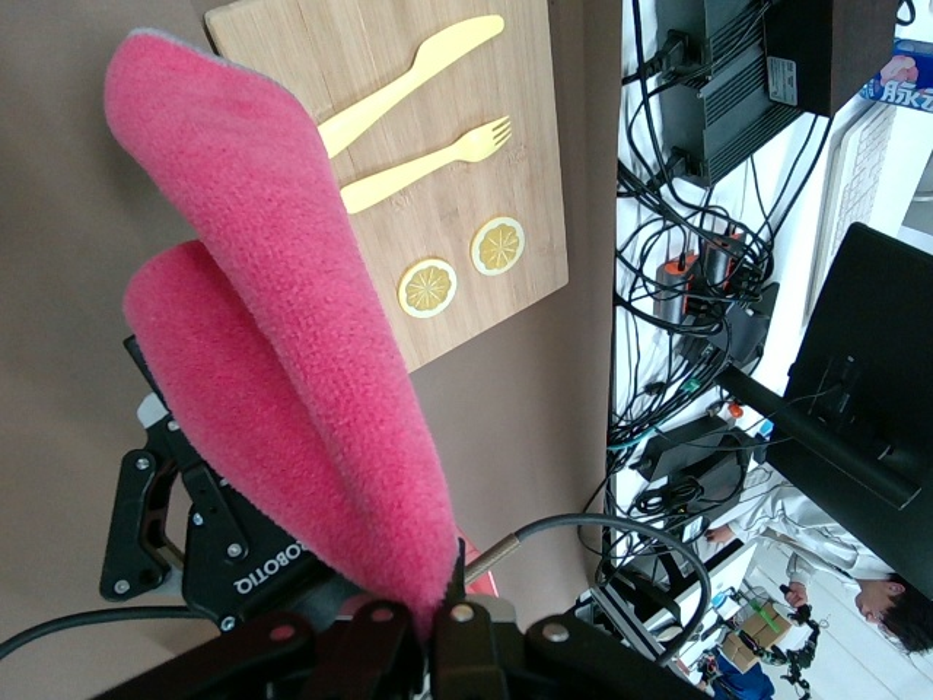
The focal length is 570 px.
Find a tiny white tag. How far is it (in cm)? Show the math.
Pixel: (782, 72)
Edges: (782, 59), (782, 102)
Size in the image = 102 - 59 = 43 px
Physical size ~ 4.1 cm
Depth = focal length * physical size / size in the image = 570 * 4.1 / 43 = 54.3 cm
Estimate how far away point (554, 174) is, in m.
0.516
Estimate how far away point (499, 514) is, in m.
0.818
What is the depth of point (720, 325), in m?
0.748
